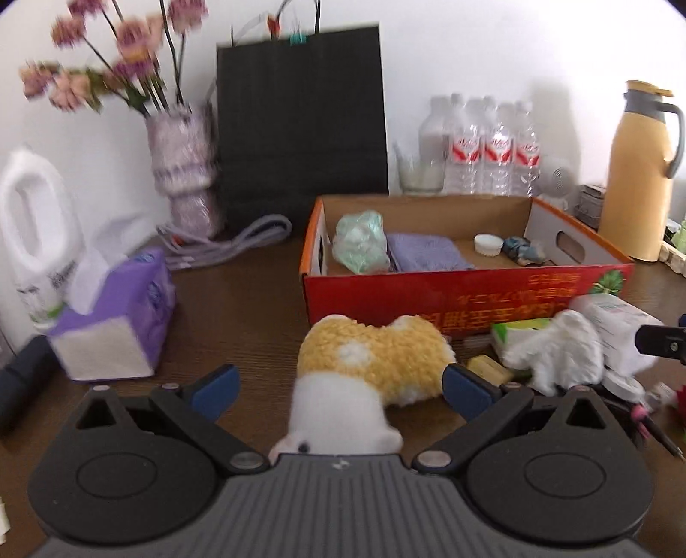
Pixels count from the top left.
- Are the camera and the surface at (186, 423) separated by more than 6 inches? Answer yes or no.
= no
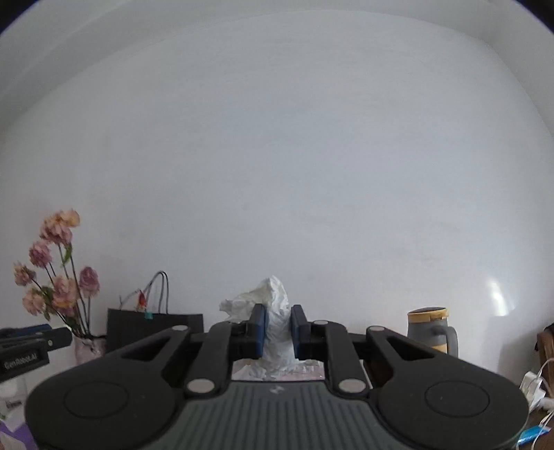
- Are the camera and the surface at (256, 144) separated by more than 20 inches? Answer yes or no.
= yes
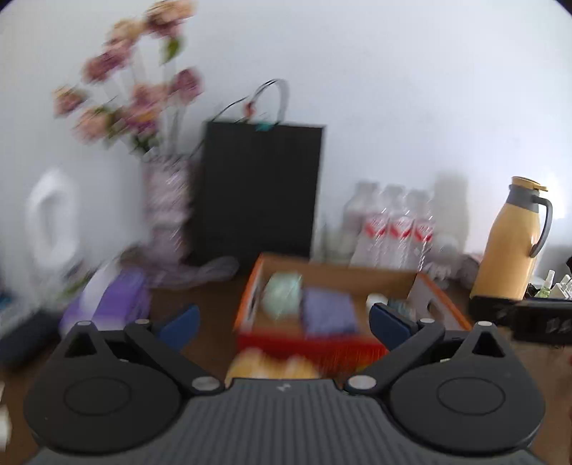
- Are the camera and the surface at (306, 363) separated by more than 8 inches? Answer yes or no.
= yes
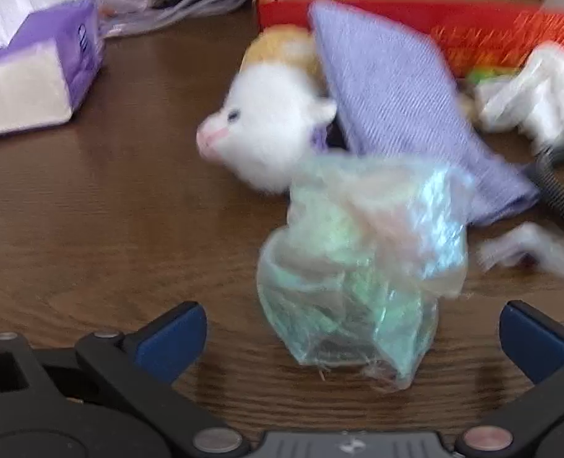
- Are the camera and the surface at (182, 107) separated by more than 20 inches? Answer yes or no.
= no
